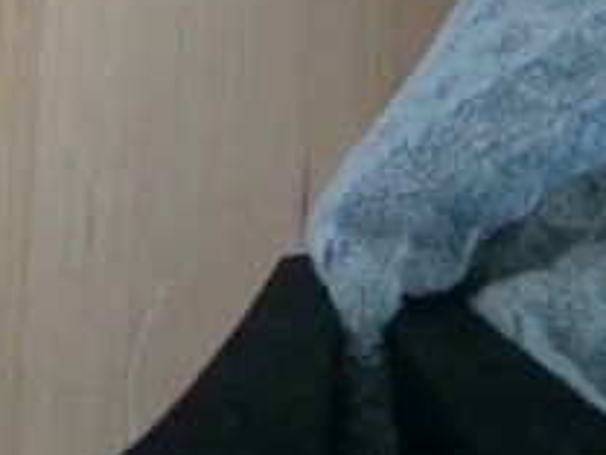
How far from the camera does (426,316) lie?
3.60 inches

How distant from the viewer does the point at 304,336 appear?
0.085 meters

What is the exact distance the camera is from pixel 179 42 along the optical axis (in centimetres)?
12.7

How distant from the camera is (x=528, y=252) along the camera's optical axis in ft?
0.373

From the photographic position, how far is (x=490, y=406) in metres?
0.073

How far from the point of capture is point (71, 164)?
12.7 cm

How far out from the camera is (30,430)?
0.127 meters

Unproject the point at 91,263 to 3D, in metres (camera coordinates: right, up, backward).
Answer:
(-0.029, -0.005, -0.127)

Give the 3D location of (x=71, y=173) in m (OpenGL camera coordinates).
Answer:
(-0.032, 0.007, -0.127)

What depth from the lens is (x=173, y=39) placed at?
5.01 inches

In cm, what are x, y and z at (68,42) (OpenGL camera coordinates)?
(-3.2, 2.6, -12.8)

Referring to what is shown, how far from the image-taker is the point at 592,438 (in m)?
0.069

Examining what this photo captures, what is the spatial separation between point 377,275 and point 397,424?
0.015 metres
